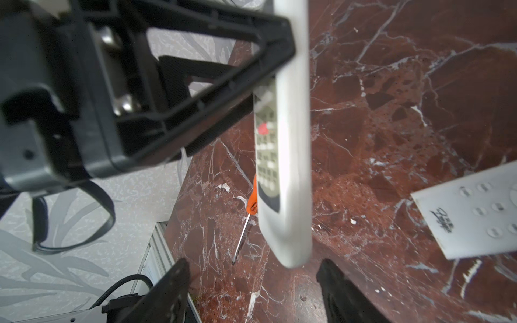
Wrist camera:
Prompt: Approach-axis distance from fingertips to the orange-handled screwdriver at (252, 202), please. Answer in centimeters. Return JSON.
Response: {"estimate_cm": 19.1}

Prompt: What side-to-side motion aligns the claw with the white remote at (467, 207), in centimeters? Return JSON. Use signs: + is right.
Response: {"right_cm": 17.8}

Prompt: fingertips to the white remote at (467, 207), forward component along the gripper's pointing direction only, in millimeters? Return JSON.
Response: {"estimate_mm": 53}

